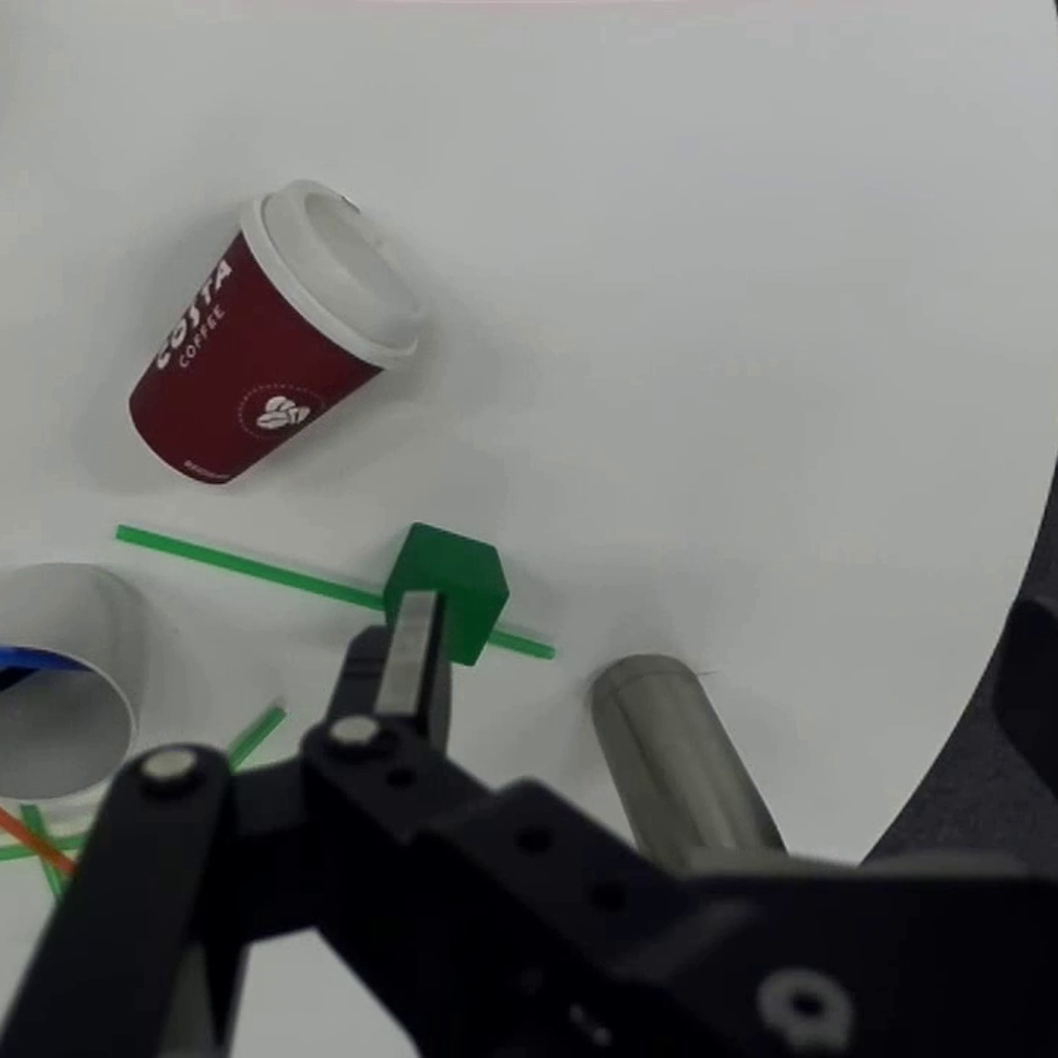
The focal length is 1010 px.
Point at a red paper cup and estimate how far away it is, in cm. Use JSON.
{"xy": [303, 318], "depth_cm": 38.8}
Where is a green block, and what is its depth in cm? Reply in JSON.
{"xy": [447, 563], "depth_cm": 51.5}
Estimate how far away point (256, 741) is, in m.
0.588
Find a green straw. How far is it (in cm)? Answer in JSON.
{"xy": [224, 560], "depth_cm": 53.0}
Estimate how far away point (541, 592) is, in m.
0.579
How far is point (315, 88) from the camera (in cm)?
43.1
